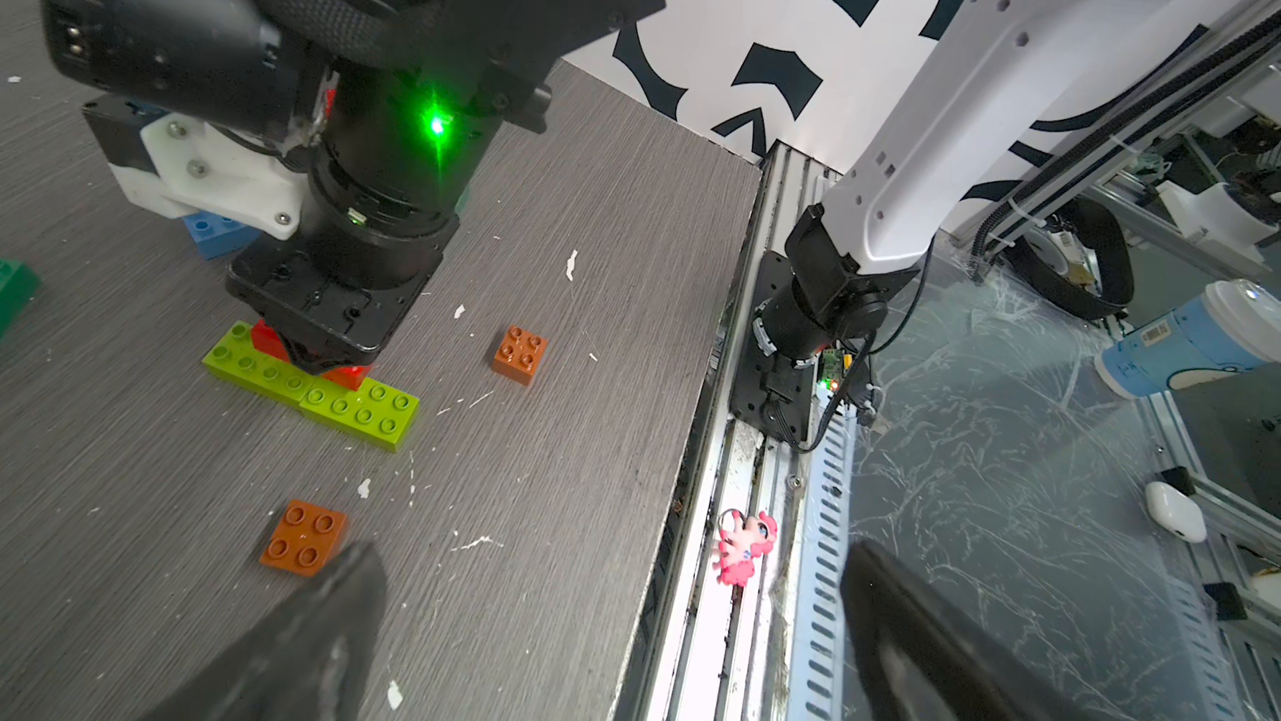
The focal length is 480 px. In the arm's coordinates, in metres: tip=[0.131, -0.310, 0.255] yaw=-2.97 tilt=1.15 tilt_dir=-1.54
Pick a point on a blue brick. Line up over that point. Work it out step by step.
Blue brick: pixel (221, 236)
Going straight down, the gripper lands at: (487, 654)
Offset right in the picture ~ -0.222 m
Offset up in the picture ~ 0.227 m
Picture right, in the arm's axes = (cos(yaw), sin(yaw)) = (cos(-2.97), sin(-2.97)) = (-0.985, -0.171)
Picture up, in the arm's axes = (-sin(yaw), cos(yaw)) = (0.171, -0.985)
Move = offset right * picture right + offset up * picture up = -0.222 * (-0.985, -0.171) + 0.227 * (0.171, -0.985) = (0.257, -0.186) m
Target = tip + move = (0.131, -0.310) + (0.257, -0.186) = (0.388, -0.496) m
Length of the move = sqrt(0.257**2 + (-0.186)**2) = 0.317 m
Lined up before moving (within 0.02 m)? 0.317 >= 0.02, so no
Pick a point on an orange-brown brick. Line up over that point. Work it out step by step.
Orange-brown brick: pixel (312, 526)
Going straight down, the gripper lands at: (487, 654)
Offset right in the picture ~ -0.107 m
Offset up in the picture ~ 0.053 m
Picture right, in the arm's axes = (cos(yaw), sin(yaw)) = (cos(-2.97), sin(-2.97)) = (-0.985, -0.171)
Picture up, in the arm's axes = (-sin(yaw), cos(yaw)) = (0.171, -0.985)
Move = offset right * picture right + offset up * picture up = -0.107 * (-0.985, -0.171) + 0.053 * (0.171, -0.985) = (0.114, -0.034) m
Target = tip + move = (0.131, -0.310) + (0.114, -0.034) = (0.245, -0.344) m
Length of the move = sqrt(0.114**2 + (-0.034)**2) = 0.119 m
Lined up before moving (within 0.02 m)? 0.119 >= 0.02, so no
